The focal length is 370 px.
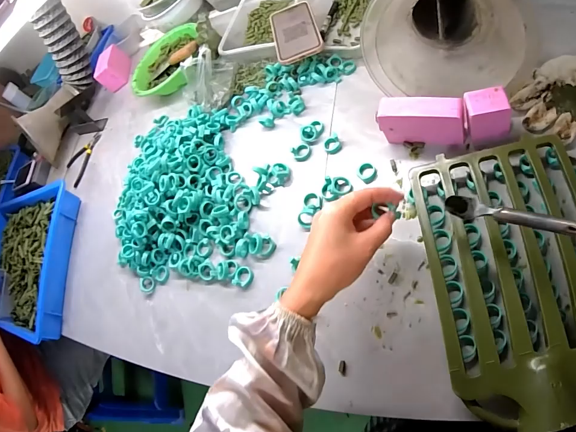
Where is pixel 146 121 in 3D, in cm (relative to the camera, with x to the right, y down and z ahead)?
(-33.6, -21.4, 79.7)

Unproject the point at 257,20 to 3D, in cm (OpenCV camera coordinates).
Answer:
(-8.5, -41.9, 72.8)

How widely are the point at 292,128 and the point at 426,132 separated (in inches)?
8.57

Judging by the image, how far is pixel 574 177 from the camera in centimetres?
33.6

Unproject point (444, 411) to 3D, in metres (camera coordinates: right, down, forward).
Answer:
(0.171, 0.230, 0.358)

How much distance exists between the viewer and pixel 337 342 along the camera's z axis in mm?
442

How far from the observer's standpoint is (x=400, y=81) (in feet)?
1.478

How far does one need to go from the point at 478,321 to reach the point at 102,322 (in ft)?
2.164

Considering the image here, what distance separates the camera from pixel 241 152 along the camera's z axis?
24.61 inches

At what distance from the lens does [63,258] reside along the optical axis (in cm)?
76.4

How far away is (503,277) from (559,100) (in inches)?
11.05

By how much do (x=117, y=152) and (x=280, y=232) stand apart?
0.526 metres

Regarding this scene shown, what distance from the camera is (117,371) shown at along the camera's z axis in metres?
1.598

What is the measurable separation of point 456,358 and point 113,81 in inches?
39.50

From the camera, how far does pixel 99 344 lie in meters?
0.638

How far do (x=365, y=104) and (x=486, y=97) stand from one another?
194mm

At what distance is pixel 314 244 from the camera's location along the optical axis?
1.141 feet

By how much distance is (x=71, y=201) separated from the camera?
31.84 inches
